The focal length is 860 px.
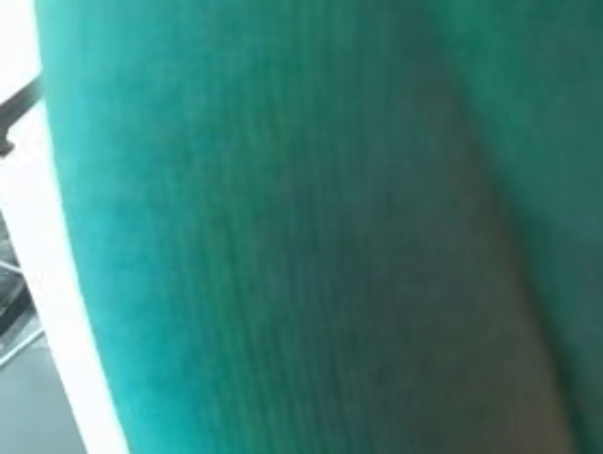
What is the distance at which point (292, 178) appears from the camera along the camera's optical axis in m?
0.048

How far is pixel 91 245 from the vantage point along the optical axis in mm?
51

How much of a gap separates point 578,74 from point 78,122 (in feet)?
0.095

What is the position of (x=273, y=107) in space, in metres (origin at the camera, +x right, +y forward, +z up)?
(-0.001, 0.048, 0.007)

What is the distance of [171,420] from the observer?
52 mm

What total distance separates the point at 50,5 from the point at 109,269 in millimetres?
15

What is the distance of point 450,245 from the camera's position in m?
0.051

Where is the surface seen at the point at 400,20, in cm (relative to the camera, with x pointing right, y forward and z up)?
(0.6, 4.8, 1.2)

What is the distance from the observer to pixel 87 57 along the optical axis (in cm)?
5.0

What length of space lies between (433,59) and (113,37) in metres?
0.018

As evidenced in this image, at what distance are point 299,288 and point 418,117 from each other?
12mm

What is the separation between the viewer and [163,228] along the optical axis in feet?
0.163

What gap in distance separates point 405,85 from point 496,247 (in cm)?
1.2

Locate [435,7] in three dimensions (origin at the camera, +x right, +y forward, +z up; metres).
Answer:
(0.008, 0.048, 0.012)

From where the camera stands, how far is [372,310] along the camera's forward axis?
0.163 feet

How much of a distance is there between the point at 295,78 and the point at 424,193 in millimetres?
10

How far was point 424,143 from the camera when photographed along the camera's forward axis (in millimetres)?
49

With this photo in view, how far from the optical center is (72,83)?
5.0 centimetres
